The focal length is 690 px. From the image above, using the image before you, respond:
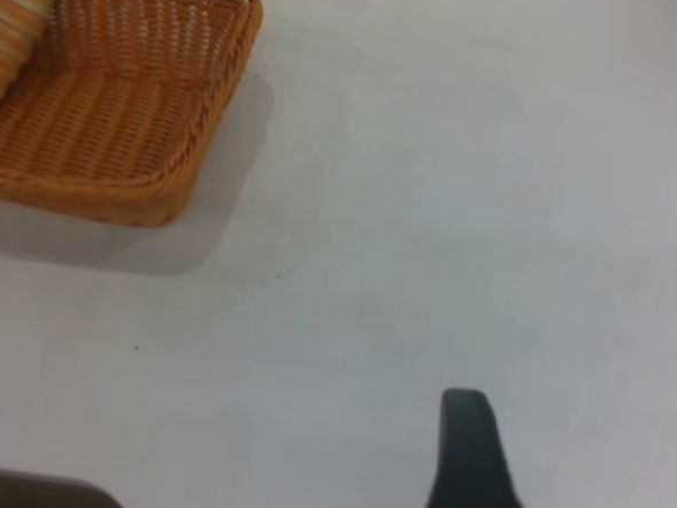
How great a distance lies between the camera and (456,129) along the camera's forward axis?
1.793ft

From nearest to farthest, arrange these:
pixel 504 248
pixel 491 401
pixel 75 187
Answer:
pixel 75 187, pixel 491 401, pixel 504 248

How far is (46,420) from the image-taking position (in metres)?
0.414

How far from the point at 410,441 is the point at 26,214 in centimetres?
30.2

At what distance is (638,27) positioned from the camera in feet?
2.019

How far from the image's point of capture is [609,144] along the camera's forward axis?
547 mm

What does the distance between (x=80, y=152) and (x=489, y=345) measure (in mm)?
318

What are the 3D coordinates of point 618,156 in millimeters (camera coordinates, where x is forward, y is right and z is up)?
(541, 216, 75)

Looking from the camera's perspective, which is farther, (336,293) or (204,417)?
(336,293)

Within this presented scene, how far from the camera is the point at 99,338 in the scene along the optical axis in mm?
442

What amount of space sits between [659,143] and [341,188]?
25.5 cm

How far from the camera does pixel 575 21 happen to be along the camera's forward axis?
0.615 meters

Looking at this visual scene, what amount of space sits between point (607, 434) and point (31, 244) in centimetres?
39.4

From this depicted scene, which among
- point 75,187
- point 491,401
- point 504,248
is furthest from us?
point 504,248

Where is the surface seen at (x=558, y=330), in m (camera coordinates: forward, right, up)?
(0.463, 0.147, -0.051)

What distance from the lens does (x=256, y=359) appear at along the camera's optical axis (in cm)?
44.0

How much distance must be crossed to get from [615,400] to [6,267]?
1.327 feet

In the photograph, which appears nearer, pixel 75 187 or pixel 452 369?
pixel 75 187

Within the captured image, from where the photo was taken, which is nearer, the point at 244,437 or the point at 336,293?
the point at 244,437

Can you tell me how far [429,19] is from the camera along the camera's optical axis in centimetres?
60.7

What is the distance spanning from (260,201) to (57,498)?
0.759 ft

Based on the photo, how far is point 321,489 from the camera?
40.2 cm

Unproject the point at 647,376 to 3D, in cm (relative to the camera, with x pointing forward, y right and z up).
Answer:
(45.0, 20.0, -7.9)
